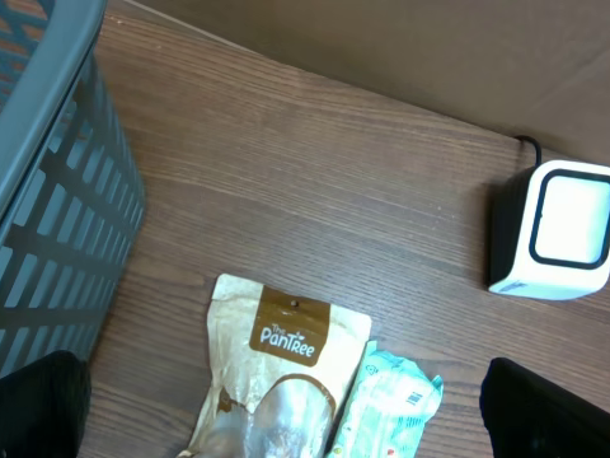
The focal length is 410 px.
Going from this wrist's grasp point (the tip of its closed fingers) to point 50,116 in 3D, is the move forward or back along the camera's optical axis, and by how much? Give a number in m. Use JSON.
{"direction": "forward", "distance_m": 0.056}

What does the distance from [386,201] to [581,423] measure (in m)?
0.382

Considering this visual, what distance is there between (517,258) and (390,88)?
0.222 m

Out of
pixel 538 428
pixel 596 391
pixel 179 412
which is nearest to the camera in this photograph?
pixel 538 428

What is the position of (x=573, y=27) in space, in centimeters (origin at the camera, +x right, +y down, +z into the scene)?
(20.7, -15.5, 32.8)

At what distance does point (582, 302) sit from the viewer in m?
0.442

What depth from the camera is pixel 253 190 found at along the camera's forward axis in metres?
0.431

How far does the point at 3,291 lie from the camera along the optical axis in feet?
0.583

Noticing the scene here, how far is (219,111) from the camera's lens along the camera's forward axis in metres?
0.447

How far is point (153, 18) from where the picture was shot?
0.464 metres

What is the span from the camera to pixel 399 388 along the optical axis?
14.98 inches

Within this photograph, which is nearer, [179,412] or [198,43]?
[179,412]

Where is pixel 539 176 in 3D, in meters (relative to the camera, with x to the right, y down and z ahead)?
(0.206, -0.047, 0.373)

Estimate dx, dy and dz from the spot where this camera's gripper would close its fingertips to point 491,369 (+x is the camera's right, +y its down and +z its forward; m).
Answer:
(0.049, -0.002, 0.002)

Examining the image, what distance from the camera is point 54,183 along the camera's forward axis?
19.6 centimetres

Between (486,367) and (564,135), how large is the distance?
257 mm

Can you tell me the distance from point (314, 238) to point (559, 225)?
222 millimetres

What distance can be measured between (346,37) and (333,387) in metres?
0.338

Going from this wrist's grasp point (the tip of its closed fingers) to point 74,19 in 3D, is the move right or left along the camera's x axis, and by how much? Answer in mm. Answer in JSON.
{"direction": "left", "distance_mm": 86}

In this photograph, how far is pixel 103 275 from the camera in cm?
31.9

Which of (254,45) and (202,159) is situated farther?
(254,45)

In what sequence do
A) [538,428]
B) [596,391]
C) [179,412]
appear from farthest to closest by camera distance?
[596,391] → [179,412] → [538,428]

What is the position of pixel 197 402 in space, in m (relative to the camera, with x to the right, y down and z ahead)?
(-0.101, 0.162, 0.378)

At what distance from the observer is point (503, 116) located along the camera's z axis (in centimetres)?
45.2

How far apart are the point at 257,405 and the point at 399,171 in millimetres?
276

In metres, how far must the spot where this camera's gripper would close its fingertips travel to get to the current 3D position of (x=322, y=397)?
0.305

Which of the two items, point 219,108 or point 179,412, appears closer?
point 179,412
